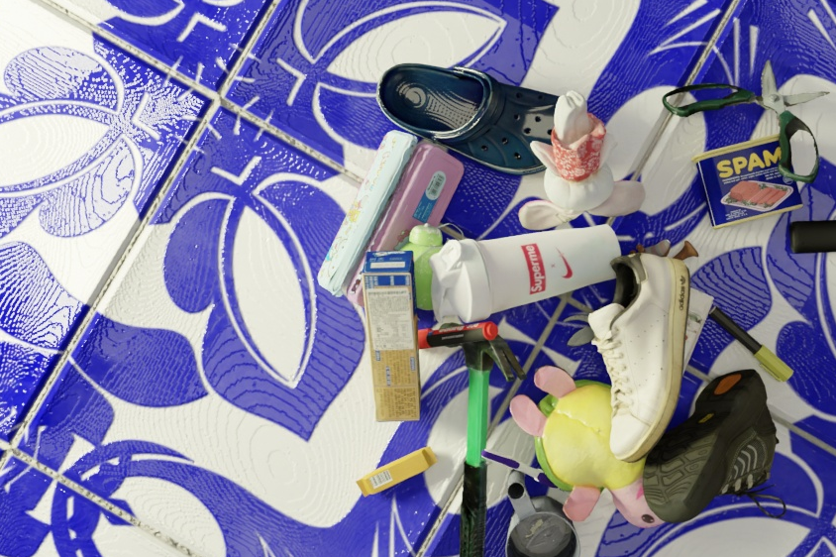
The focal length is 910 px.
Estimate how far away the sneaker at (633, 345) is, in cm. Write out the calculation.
Opposite edges: (643, 252), (625, 461)
True size parallel to the image plane ≈ 23.5 cm
Size in the image = √((643 - 625)² + (461 - 252)²) = 210 px
Depth = focal length · true size / size in the image = 910 · 23.5 / 210 = 101.8 cm
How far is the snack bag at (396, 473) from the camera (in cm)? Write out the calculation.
Opposite edges: (359, 488), (434, 453)
True size parallel to the image plane ≈ 10.2 cm
Size in the image = √((434 - 359)² + (488 - 453)²) = 83 px
Depth = focal length · true size / size in the image = 910 · 10.2 / 83 = 111.8 cm
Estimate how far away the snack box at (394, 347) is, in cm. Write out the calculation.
Opposite edges: (385, 251), (397, 422)
True size parallel to the image plane ≈ 19.7 cm
Size in the image = √((397 - 385)² + (422 - 251)²) = 171 px
Depth = focal length · true size / size in the image = 910 · 19.7 / 171 = 104.8 cm
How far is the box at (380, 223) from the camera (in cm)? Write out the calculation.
Opposite edges: (431, 141), (352, 300)
True size parallel to the image plane ≈ 21.6 cm
Size in the image = √((431 - 352)² + (300 - 141)²) = 178 px
Depth = focal length · true size / size in the image = 910 · 21.6 / 178 = 110.4 cm
